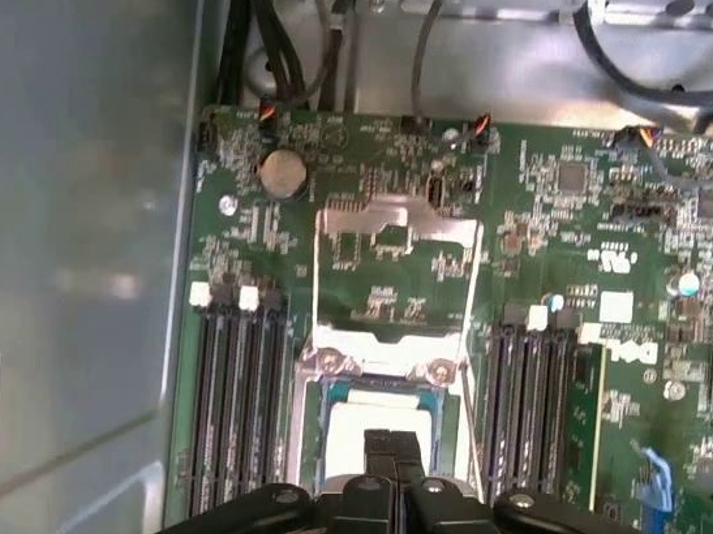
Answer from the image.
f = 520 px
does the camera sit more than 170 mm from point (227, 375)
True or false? true
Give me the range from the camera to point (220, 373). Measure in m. 0.218 m
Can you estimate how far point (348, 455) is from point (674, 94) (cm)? 20.8 cm
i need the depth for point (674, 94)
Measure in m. 0.226 m
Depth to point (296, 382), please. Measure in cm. 21.7 cm
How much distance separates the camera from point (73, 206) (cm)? 14.5 cm
